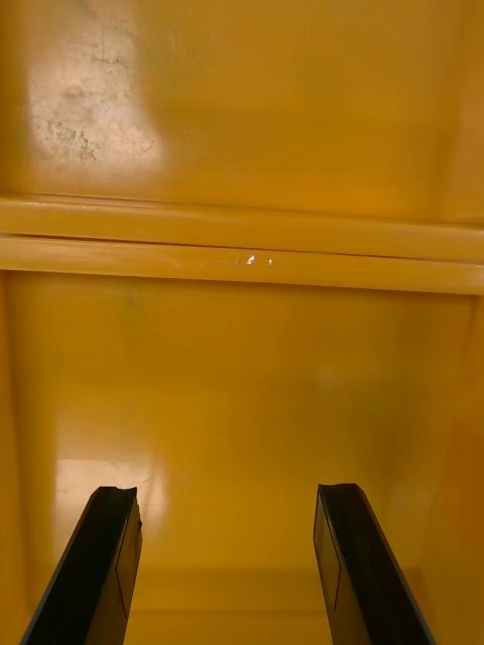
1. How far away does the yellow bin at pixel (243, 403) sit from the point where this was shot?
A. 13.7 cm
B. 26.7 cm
B
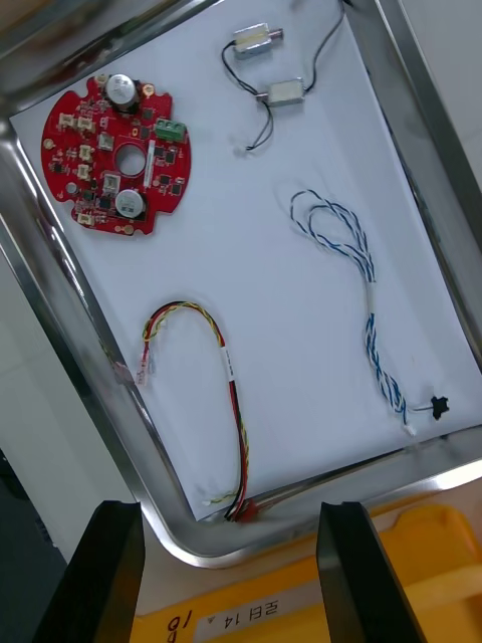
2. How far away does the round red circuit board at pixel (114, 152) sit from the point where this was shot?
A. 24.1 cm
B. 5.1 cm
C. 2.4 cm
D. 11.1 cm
A
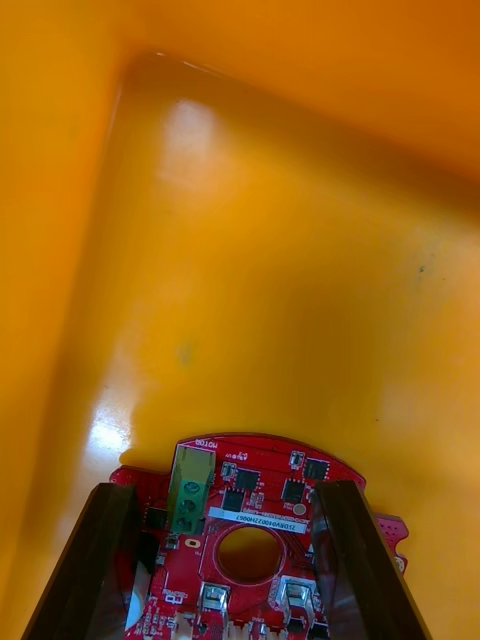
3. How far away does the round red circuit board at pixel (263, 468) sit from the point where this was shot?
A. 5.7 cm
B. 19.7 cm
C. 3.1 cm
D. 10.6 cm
D
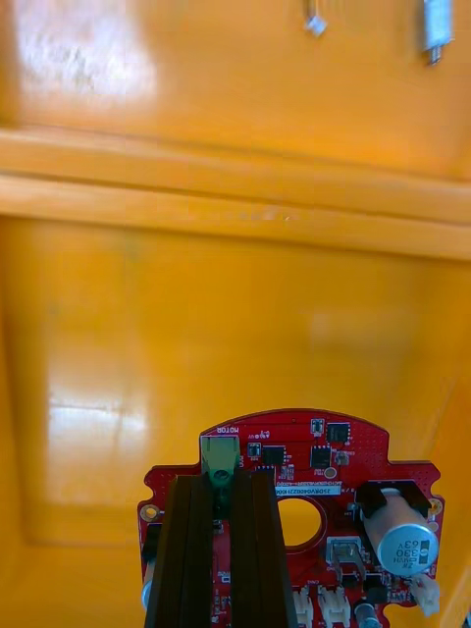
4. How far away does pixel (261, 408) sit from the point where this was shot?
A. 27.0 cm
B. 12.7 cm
A
